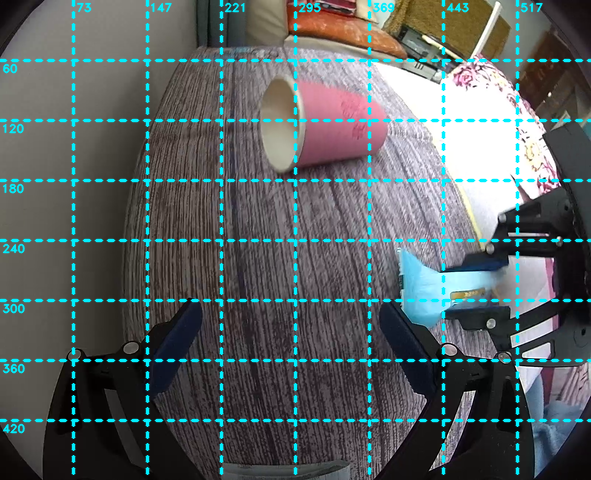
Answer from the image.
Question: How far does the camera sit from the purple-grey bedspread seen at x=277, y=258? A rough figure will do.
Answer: 148mm.

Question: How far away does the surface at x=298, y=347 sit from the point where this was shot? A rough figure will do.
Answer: 130mm.

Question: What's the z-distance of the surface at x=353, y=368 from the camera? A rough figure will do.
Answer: 128mm.

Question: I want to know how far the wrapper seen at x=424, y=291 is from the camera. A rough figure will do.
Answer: 121mm.

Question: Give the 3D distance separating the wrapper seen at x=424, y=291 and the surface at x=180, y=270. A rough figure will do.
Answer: 158mm.

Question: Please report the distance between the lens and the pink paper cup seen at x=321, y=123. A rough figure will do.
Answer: 126mm.

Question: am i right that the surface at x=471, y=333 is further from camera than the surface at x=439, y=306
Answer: Yes.

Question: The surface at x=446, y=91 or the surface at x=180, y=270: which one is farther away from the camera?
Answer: The surface at x=446, y=91.

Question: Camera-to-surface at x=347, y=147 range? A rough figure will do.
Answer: 147mm.

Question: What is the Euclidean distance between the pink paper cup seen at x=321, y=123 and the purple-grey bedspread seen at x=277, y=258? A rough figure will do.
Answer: 91mm.

